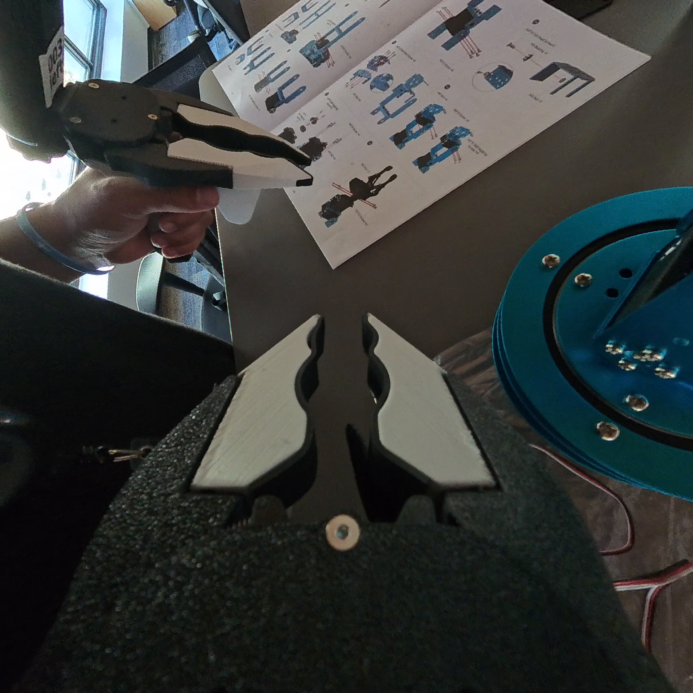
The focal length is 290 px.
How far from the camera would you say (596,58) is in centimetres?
23.3

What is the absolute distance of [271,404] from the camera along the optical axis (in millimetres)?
83

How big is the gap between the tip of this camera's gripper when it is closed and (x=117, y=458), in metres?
0.166

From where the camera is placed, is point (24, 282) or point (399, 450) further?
point (24, 282)

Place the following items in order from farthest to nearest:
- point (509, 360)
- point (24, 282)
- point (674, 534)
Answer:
point (24, 282) → point (674, 534) → point (509, 360)

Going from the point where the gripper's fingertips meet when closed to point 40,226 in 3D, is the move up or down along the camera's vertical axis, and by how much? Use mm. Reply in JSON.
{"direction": "up", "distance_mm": 79}

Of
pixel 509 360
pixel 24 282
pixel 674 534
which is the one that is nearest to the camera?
pixel 509 360

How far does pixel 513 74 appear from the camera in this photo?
0.831ft

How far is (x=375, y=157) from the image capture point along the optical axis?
0.275 meters

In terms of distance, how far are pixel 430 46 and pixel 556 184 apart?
0.209 meters

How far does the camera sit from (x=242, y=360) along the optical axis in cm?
25.5

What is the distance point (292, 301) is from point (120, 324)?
0.417ft

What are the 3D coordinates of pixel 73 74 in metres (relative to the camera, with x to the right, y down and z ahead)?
(-2.241, -2.238, 2.389)

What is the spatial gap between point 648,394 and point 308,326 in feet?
0.415

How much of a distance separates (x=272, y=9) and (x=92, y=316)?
4.970 feet

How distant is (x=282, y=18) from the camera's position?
40.4 cm

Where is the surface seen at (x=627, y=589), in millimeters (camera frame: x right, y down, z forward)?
(136, 118, 141)

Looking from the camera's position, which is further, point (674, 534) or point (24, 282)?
point (24, 282)

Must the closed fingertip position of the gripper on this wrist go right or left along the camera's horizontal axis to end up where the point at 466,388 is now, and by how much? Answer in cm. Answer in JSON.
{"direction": "right", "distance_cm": 3.7}

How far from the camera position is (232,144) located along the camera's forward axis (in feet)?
0.764

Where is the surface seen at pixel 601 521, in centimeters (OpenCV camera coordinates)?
(13.3, 9.1, 15.2)

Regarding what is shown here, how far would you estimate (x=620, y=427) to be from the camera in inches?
4.03

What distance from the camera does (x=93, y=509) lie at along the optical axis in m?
0.170

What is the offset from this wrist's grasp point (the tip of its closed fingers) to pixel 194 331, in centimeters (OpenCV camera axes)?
(-13.9, 0.2, 11.5)

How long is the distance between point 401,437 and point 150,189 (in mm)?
247

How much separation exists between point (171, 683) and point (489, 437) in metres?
0.071
